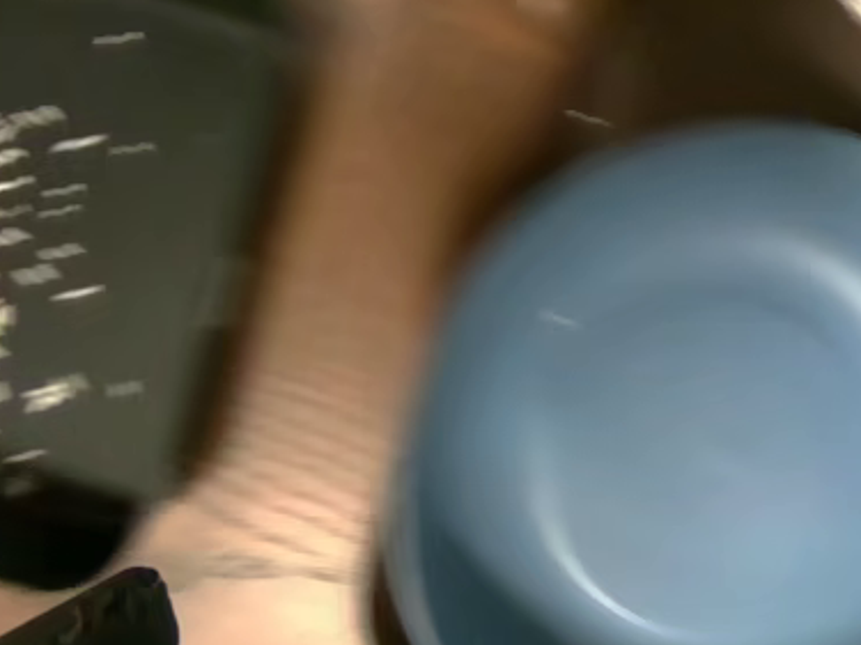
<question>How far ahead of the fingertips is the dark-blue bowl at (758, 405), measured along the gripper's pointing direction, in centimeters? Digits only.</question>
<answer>14.5</answer>
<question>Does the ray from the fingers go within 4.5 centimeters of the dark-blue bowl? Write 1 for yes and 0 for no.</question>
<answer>0</answer>
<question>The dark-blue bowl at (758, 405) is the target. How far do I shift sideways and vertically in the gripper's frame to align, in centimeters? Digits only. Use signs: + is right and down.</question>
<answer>8.0, 5.7</answer>
